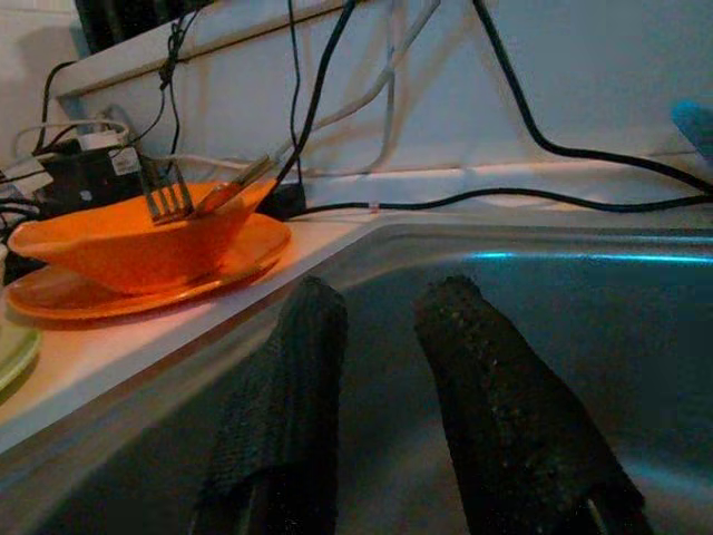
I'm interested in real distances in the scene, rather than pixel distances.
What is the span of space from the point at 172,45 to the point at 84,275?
0.31 metres

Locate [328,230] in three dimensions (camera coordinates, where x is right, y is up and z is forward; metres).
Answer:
(-0.028, 0.031, 0.432)

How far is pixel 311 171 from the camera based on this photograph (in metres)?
0.51

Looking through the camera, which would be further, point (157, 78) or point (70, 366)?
point (157, 78)

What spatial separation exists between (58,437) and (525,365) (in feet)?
0.69

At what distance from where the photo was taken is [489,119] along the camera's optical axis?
0.38 meters

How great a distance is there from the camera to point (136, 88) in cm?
64.0

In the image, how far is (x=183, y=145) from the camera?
621 mm

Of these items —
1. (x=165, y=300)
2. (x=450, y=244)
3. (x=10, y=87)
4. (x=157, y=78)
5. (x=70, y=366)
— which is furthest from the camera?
(x=10, y=87)

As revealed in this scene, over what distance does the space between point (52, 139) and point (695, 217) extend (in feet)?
2.51

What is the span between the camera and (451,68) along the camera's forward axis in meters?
0.38

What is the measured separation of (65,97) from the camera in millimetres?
728

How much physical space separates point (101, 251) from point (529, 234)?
29.1cm

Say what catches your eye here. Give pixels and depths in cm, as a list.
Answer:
- orange bowl (124,239): 27.5 cm

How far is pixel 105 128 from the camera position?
68.4 cm

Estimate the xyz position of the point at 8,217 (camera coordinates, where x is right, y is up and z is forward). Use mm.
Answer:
(-524, 66, 669)

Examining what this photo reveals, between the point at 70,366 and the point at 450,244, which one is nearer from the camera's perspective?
the point at 70,366

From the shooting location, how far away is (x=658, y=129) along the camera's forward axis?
31.8cm
